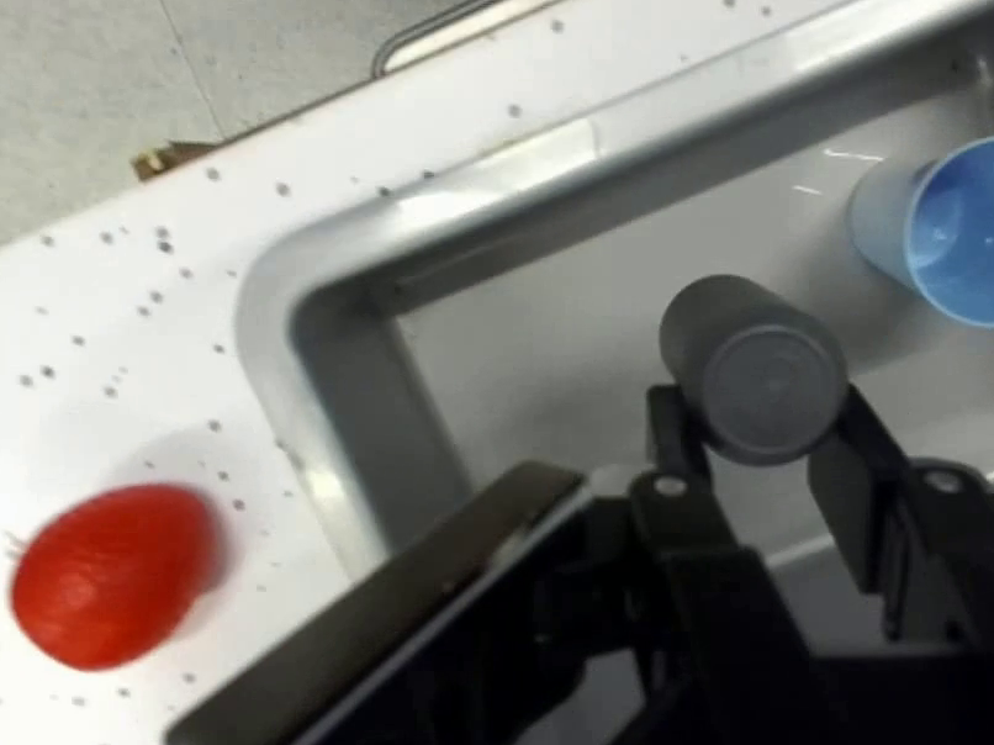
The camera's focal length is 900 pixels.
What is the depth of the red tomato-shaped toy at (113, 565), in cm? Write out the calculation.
Actual size ≈ 4.1 cm
Endpoints: (75, 507), (164, 641)
Apparent size = √((164 − 75)² + (641 − 507)²) = 161 px
Depth = focal length × actual size ÷ apparent size = 900 × 4.1 ÷ 161 = 22.9 cm
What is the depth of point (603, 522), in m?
0.126
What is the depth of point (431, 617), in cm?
9.8
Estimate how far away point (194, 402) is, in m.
0.242
